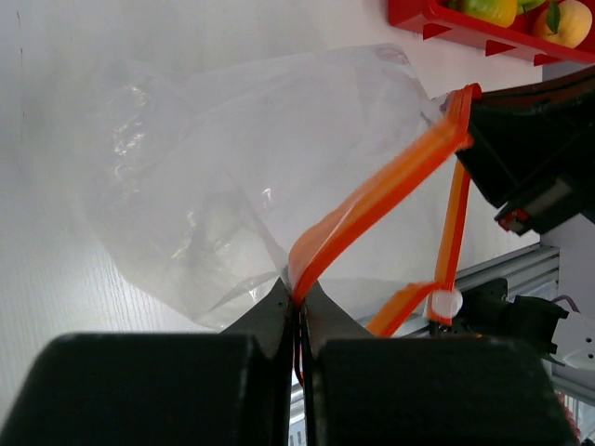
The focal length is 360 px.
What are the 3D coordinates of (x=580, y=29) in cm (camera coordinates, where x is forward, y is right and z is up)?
(57.2, 44.3, 31.2)

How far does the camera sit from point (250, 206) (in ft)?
1.277

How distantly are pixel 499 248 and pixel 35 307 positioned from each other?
0.674 m

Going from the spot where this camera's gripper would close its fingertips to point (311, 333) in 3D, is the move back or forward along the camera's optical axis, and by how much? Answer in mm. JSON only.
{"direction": "back", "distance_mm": 70}

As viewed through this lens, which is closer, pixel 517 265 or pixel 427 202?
pixel 427 202

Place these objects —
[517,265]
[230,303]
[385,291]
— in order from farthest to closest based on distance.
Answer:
[517,265]
[385,291]
[230,303]

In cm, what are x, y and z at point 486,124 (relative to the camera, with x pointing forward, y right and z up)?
(21.2, 10.9, 5.9)

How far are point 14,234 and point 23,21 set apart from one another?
0.535ft

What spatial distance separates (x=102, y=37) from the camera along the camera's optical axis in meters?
0.302

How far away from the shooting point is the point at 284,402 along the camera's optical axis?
58 millimetres

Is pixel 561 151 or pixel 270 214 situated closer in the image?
pixel 561 151

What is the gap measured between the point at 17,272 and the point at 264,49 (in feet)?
1.001

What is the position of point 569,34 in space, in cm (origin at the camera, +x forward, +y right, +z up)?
(57.5, 42.8, 30.5)

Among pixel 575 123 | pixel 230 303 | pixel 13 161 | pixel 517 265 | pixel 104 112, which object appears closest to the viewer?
pixel 575 123

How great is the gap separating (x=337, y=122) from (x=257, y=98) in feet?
0.340

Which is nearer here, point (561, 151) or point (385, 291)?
point (561, 151)

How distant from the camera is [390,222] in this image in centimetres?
49.6

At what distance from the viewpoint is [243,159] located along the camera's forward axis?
1.258 ft

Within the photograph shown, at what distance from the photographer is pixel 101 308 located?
0.321 meters

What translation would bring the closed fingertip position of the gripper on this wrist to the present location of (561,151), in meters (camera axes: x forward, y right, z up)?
(0.029, 0.132, 0.054)

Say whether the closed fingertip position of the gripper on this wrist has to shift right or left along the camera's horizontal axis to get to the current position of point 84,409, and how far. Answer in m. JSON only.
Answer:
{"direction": "left", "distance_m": 0.017}

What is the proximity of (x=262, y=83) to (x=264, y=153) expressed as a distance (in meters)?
0.074

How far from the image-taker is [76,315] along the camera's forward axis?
31.2 centimetres

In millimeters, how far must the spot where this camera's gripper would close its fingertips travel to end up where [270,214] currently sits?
256

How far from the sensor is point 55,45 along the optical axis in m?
0.286

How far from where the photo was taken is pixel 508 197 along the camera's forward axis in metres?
0.217

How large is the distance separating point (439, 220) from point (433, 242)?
35 mm
